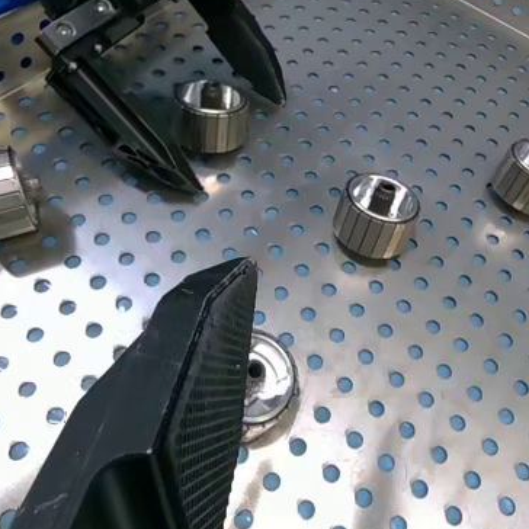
the short silver-grey metal roller near 214,108 grasp width (millimetres)	32
camera depth of the short silver-grey metal roller near 214,108 (millimetres)	274
